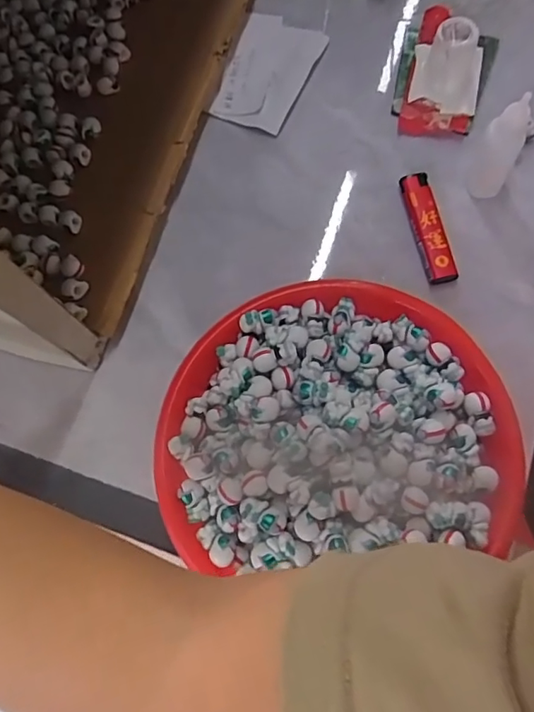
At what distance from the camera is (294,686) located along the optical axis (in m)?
0.147

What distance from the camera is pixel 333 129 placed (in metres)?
0.389

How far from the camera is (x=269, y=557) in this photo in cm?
27.7

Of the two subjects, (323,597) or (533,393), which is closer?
(323,597)

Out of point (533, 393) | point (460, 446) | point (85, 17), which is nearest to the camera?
point (460, 446)

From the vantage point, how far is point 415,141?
0.379m

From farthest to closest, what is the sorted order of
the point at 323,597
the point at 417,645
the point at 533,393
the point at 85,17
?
the point at 85,17, the point at 533,393, the point at 323,597, the point at 417,645

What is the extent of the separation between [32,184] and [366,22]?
0.284 meters

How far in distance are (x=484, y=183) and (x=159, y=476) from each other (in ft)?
0.944

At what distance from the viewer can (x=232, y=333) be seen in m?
0.320

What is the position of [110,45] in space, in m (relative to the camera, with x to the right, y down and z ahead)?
(-0.117, -0.232, 0.394)

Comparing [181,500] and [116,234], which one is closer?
[181,500]

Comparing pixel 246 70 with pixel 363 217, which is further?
pixel 246 70

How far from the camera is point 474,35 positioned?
359 millimetres

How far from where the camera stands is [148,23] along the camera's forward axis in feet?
1.341

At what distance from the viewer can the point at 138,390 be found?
0.342 m

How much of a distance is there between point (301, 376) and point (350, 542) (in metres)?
0.091

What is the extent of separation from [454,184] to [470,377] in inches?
5.68

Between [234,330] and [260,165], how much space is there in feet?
0.449

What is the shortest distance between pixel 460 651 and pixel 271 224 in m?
0.297

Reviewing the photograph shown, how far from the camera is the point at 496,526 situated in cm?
27.9

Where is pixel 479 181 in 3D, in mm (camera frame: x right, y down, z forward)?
(146, -120, 363)

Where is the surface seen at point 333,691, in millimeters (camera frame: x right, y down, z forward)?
(18, 89, 142)
